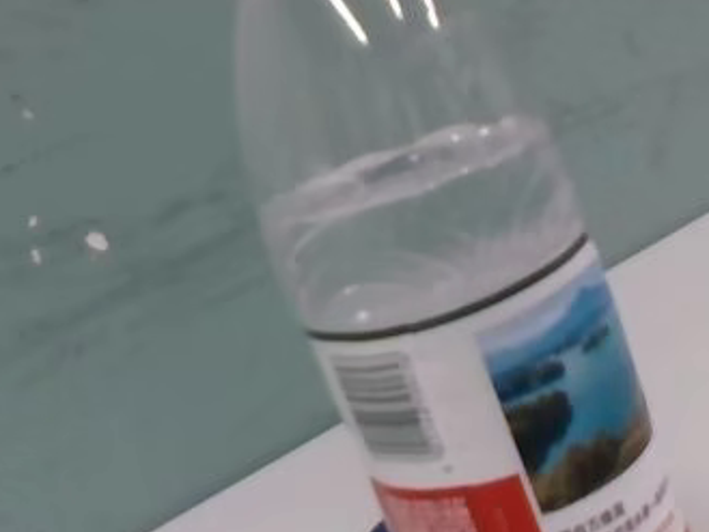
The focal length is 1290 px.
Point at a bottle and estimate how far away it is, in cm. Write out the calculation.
Location: (438, 270)
Opposite edges: (300, 316), (578, 210)
Apparent size = √((578 − 300)² + (316 − 210)²) = 298 px
Actual size ≈ 6.0 cm
Depth = focal length × actual size ÷ apparent size = 1290 × 6.0 ÷ 298 = 26.0 cm
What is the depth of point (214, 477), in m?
0.576
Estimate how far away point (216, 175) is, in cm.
56.2
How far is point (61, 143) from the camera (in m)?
0.530
